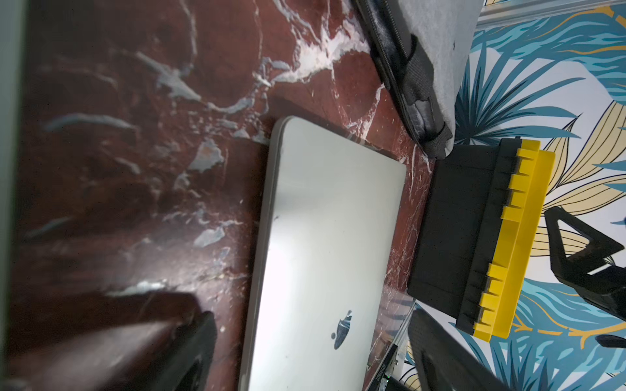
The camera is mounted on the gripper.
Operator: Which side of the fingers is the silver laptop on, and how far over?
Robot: Approximately 1.4 centimetres to the right.
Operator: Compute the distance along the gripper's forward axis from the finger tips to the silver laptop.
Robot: Still 7.0 centimetres.
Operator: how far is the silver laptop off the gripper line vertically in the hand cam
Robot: It's 2.8 centimetres up.
